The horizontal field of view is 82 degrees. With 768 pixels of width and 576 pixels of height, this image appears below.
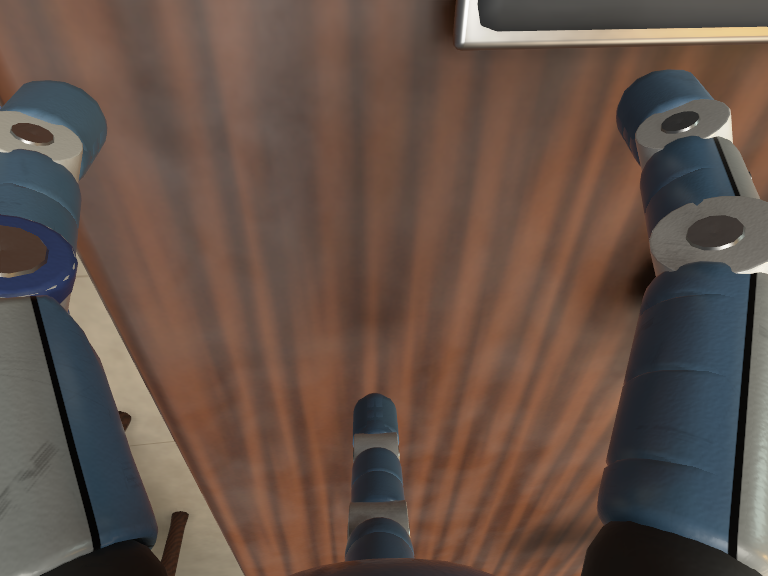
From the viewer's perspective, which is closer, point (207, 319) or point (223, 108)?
point (223, 108)

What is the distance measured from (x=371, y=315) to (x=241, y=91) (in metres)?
0.11

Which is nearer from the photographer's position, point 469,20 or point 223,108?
point 469,20

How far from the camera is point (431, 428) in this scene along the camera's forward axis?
10.94 inches

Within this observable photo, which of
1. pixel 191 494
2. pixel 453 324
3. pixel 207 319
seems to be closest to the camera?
pixel 207 319

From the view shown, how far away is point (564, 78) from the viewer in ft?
0.51

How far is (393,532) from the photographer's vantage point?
12.2 cm

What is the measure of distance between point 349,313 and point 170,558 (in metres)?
1.97

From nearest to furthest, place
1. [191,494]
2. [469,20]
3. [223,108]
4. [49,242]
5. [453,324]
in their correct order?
1. [49,242]
2. [469,20]
3. [223,108]
4. [453,324]
5. [191,494]

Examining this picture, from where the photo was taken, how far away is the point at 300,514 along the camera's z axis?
32.7 centimetres

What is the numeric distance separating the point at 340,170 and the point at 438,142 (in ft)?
0.12

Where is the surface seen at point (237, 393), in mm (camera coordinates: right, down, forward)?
(-78, 56, 235)

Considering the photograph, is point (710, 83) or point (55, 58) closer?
point (55, 58)

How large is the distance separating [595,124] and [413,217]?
0.08 metres

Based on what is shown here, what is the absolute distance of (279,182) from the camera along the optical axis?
0.542ft

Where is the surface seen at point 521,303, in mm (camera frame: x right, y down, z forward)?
(68, 8, 220)

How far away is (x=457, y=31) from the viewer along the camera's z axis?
124 millimetres

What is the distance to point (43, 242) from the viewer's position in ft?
0.22

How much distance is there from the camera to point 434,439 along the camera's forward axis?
28.6 centimetres

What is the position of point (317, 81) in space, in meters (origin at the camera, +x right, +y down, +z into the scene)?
(-0.022, -0.068, 0.145)

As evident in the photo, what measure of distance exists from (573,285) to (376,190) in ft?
0.37

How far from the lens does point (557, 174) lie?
177mm

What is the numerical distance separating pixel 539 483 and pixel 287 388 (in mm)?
224
